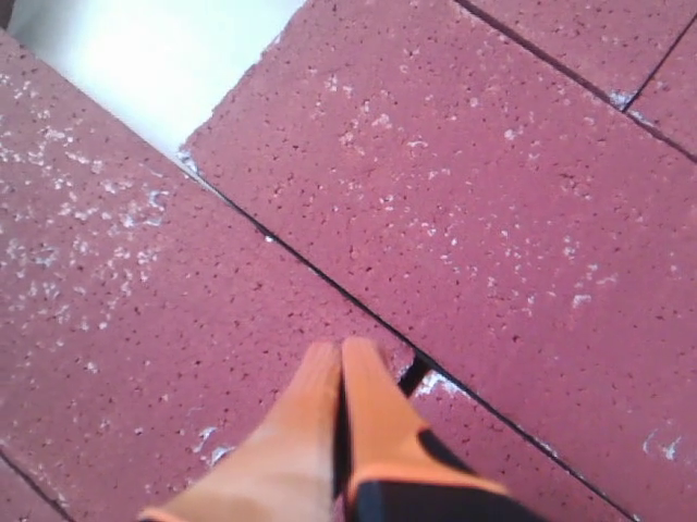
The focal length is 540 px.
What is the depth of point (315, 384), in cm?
9.3
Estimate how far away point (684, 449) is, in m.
0.185
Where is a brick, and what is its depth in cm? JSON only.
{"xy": [497, 211], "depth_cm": 20.3}
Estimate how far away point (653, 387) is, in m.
0.189
